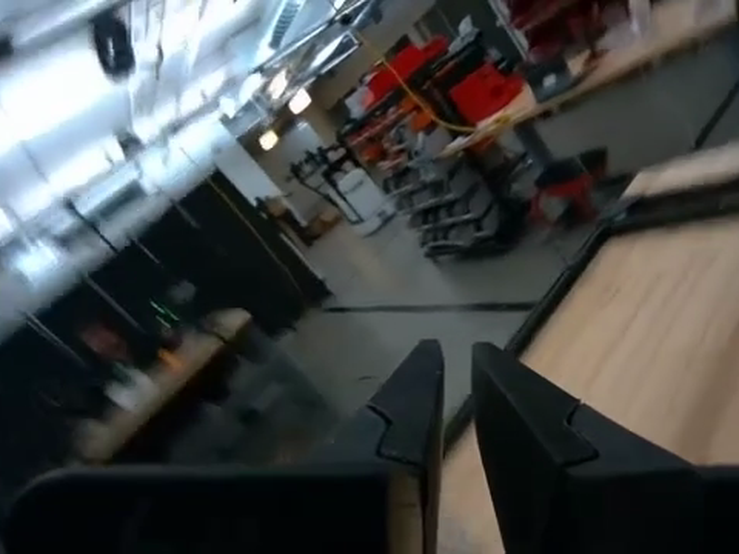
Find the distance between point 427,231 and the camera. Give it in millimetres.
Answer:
About 3808 millimetres
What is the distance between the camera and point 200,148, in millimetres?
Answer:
About 5156 millimetres
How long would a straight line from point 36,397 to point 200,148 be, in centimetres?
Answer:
About 274.8 centimetres
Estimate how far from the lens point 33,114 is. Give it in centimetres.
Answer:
About 400.7 centimetres
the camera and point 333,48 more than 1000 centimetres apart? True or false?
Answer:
False
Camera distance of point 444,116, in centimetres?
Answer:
About 289.1 centimetres
